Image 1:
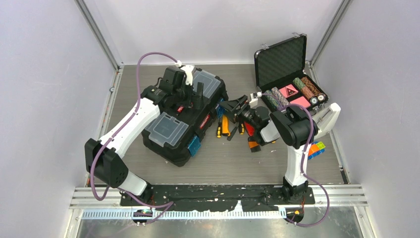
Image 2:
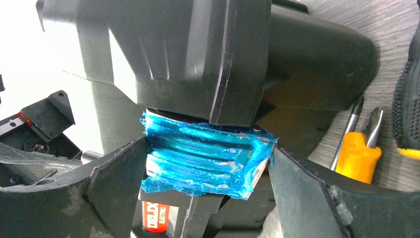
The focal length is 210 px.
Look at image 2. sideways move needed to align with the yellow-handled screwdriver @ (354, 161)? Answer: Right 9.0 cm
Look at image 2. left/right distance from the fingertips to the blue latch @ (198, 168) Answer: Left 0.6 cm
